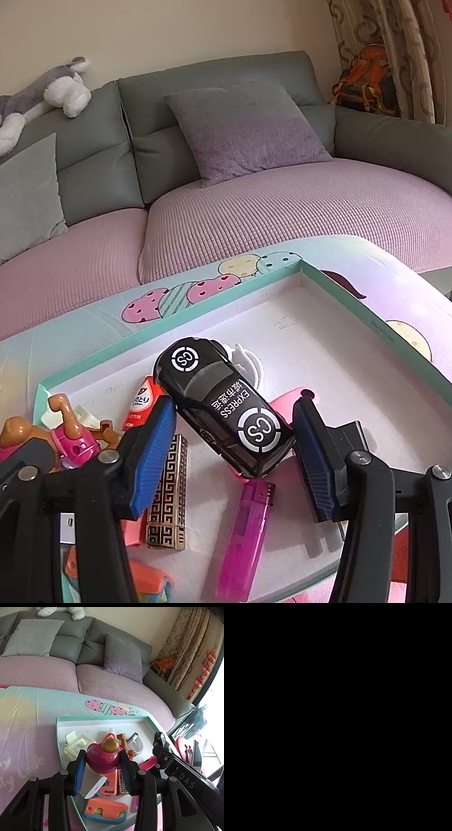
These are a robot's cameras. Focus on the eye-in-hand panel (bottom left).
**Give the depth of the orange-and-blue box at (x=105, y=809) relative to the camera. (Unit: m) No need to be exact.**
0.11

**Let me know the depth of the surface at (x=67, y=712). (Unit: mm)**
250

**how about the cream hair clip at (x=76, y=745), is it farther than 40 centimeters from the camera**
no

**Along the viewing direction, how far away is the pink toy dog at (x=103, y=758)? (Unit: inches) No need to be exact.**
4

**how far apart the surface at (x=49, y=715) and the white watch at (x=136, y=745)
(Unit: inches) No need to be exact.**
9

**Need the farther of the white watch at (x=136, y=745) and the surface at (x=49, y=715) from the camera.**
white watch at (x=136, y=745)

